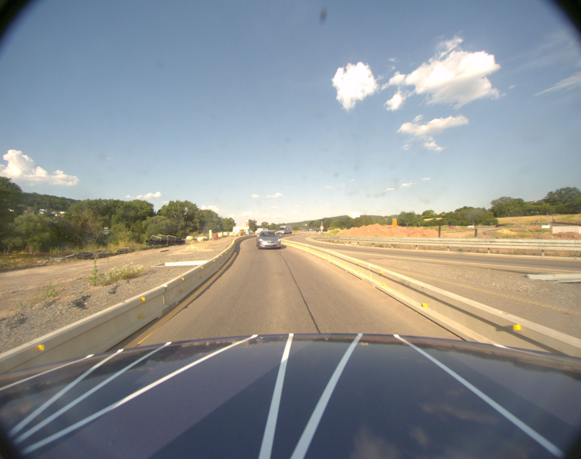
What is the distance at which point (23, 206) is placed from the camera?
7765 centimetres

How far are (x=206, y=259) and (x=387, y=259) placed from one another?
998cm

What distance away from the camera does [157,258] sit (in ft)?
45.3

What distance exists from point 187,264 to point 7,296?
5.28 meters

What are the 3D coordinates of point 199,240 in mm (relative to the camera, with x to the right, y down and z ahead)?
(-16669, 1538, 36935)

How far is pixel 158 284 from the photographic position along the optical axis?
6.59m

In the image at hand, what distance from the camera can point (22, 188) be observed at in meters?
78.8

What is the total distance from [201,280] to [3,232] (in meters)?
119

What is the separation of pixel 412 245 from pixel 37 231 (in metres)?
119

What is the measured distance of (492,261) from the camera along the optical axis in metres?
10.0

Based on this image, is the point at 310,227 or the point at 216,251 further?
the point at 310,227

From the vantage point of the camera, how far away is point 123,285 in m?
6.53

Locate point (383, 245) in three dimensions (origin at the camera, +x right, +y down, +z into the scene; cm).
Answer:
(869, 129, 1937)

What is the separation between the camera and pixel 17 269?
11086 mm

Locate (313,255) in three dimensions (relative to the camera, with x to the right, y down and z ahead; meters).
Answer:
(1.23, 1.36, 11.69)

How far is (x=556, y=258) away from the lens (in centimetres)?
989

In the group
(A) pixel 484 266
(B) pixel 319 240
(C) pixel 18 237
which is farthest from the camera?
(C) pixel 18 237

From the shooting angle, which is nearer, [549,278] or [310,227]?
[549,278]

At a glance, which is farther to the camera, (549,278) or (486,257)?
(486,257)

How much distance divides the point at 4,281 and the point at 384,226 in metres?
61.7

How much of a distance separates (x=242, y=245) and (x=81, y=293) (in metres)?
14.9

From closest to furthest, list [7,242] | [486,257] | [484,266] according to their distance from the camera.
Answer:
[484,266] → [486,257] → [7,242]

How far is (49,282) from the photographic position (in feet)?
26.5
